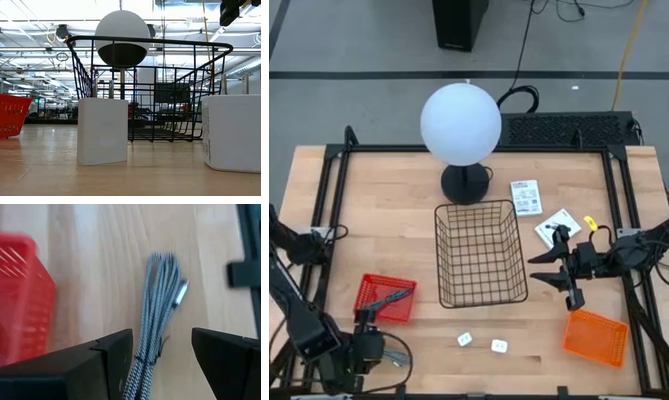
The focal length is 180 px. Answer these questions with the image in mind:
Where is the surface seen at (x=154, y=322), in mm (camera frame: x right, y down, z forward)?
(20, 17, 143)

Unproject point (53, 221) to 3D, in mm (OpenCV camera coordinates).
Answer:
(-69, -72, 164)

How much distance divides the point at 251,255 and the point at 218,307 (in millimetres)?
58

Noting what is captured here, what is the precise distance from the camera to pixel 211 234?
0.522 feet

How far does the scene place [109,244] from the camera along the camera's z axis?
0.16 metres

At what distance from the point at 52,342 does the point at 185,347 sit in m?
0.11

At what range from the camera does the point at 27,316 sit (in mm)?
110

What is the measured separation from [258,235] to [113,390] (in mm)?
183

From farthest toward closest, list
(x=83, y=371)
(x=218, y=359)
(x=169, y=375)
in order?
1. (x=169, y=375)
2. (x=218, y=359)
3. (x=83, y=371)

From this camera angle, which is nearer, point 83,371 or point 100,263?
point 83,371

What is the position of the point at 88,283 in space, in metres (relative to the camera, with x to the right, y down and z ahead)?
(-0.036, -0.016, 0.156)

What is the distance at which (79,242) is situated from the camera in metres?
0.16

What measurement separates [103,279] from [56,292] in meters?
0.04

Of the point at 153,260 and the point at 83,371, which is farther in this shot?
the point at 153,260

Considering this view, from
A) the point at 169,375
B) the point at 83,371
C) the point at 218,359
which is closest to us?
the point at 83,371

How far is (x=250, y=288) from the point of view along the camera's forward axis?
149mm

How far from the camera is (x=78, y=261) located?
0.16 meters

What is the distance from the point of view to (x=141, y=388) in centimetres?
13.5

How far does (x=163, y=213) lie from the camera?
6.42 inches

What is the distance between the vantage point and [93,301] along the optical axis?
0.15 metres

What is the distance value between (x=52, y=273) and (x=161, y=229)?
0.343 feet

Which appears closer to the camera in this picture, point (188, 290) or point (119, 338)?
point (119, 338)

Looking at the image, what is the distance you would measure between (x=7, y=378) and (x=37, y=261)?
0.09 meters
